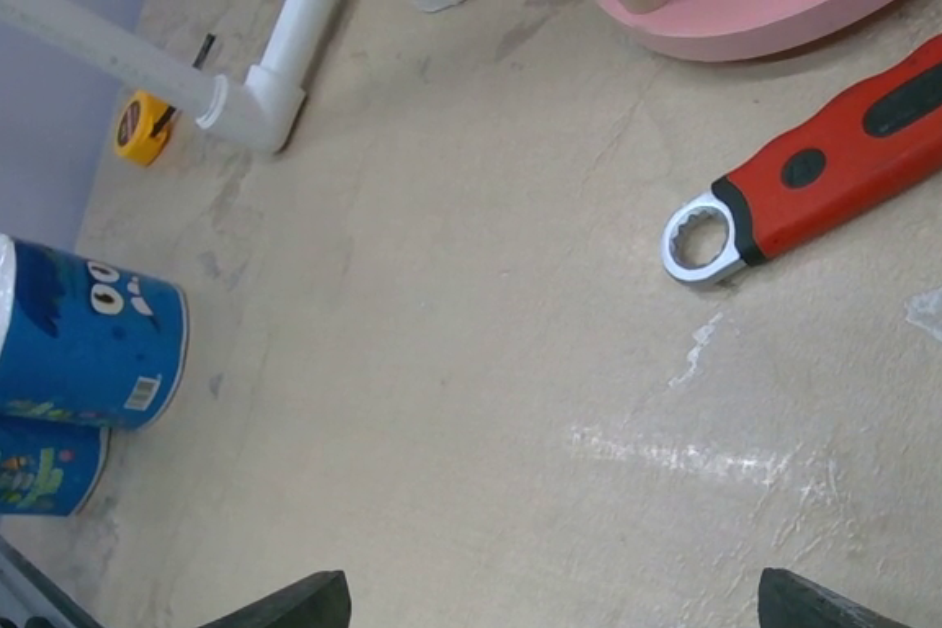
Sideways adjustment for the red-handled wrench?
A. 10.9 cm to the left
B. 10.9 cm to the right
Answer: B. 10.9 cm to the right
The pink board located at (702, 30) closer than 30 cm to the fingertips?
A. No
B. Yes
Answer: B. Yes
From the fingertips, how far forward (along the gripper axis) is the red-handled wrench?
A. 5.3 cm
B. 11.7 cm
Answer: B. 11.7 cm
